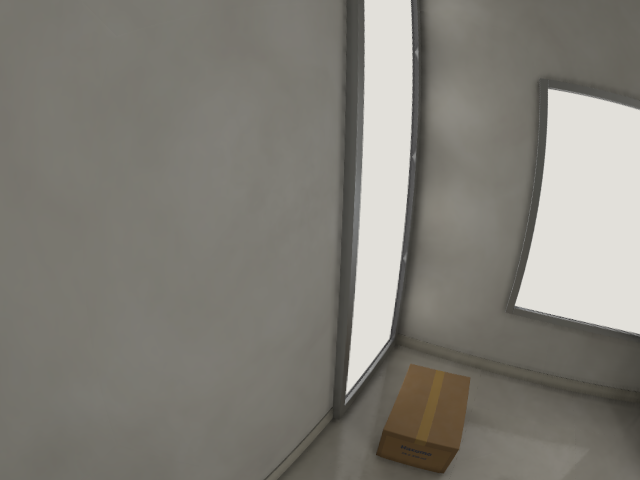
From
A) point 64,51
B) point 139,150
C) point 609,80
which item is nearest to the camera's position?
point 64,51

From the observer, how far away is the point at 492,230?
127.5 centimetres

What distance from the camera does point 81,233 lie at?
31.7 centimetres

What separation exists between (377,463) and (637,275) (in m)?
1.478

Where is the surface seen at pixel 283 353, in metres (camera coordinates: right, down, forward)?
(-0.101, 0.314, 0.790)

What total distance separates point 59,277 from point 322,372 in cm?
92.4

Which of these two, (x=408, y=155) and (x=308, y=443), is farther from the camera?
(x=408, y=155)

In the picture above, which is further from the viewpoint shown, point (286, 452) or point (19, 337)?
point (286, 452)

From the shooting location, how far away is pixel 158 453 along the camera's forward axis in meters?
0.457

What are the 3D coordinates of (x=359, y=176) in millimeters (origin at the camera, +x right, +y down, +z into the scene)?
(117, -189, 877)

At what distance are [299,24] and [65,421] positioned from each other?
0.909 metres

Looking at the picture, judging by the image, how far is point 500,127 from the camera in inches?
44.37

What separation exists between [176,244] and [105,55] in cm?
31.7

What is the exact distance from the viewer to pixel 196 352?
0.529 m

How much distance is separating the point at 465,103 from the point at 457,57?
23.1 centimetres

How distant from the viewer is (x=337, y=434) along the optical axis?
3.683ft

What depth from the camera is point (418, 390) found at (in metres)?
1.125

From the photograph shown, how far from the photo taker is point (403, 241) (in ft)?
4.929

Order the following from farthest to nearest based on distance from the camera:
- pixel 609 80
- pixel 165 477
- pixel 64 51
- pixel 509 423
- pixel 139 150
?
pixel 509 423 → pixel 609 80 → pixel 165 477 → pixel 139 150 → pixel 64 51

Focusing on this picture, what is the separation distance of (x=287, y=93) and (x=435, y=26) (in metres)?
1.088

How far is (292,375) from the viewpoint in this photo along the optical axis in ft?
2.801

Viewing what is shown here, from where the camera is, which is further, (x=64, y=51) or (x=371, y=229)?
(x=371, y=229)

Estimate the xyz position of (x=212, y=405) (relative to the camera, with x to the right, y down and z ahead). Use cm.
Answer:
(-24.3, 37.5, 58.3)
